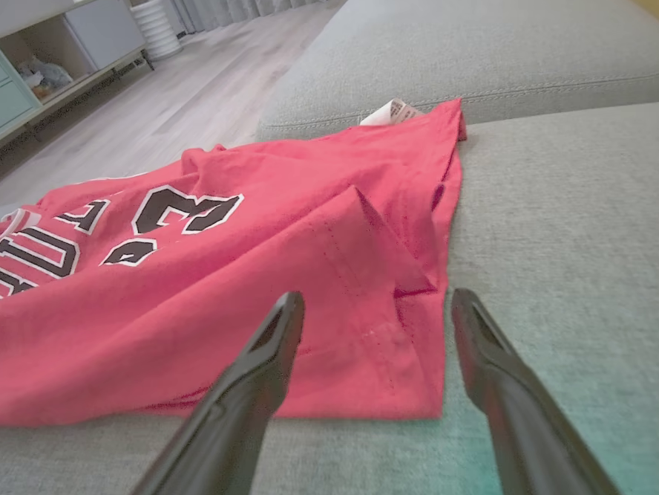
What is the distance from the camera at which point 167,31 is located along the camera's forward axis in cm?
288.7

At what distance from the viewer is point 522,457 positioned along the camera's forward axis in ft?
0.190

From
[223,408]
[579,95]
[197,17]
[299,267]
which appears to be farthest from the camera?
[197,17]

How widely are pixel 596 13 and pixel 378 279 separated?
53.7 centimetres

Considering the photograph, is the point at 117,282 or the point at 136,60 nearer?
the point at 117,282

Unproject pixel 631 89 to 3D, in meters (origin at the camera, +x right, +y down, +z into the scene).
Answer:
(0.314, -0.166, 0.353)

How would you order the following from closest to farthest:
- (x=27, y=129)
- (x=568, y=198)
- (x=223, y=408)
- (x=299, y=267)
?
(x=223, y=408), (x=299, y=267), (x=568, y=198), (x=27, y=129)

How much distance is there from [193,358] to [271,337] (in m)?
0.068

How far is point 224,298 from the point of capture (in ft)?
0.453

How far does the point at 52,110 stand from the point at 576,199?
2.925 meters

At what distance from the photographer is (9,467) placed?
153 mm

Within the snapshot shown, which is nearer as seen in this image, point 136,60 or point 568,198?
point 568,198

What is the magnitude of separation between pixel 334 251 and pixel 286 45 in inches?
96.17

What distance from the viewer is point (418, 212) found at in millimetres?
150

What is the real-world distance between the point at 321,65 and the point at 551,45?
0.295m

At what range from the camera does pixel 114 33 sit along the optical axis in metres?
2.435

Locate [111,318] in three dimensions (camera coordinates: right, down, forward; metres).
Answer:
(-0.102, 0.034, 0.181)

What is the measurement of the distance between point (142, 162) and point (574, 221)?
1583 mm

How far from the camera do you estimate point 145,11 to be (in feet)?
8.971

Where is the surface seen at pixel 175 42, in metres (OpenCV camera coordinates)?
(-1.141, -1.526, 2.959)

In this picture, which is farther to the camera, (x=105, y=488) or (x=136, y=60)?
(x=136, y=60)

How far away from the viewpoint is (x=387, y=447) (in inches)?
4.43

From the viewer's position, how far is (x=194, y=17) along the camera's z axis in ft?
11.251
